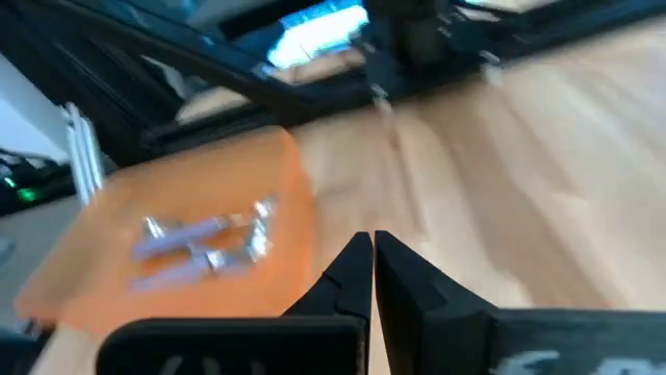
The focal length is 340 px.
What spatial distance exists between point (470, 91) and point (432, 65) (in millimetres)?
46

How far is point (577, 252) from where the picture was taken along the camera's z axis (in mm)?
190

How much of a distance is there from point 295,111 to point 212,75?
0.295 feet

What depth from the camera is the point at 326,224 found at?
268mm

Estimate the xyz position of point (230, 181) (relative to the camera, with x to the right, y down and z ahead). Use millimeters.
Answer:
(-94, -5, 293)

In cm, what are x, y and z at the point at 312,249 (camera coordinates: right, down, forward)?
(-1.9, 4.6, 25.0)

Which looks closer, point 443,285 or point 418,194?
point 443,285

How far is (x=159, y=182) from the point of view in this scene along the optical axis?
29.8 centimetres

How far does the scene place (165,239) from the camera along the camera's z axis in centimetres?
29.0

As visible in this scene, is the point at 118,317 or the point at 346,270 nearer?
the point at 346,270

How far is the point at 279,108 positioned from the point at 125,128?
17.9 centimetres

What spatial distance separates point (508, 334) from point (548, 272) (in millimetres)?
186

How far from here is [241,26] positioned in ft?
2.151

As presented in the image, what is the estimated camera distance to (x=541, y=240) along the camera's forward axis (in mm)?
202

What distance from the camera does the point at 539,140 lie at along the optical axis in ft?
0.838

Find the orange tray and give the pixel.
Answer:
(199,273)

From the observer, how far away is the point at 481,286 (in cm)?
19.5
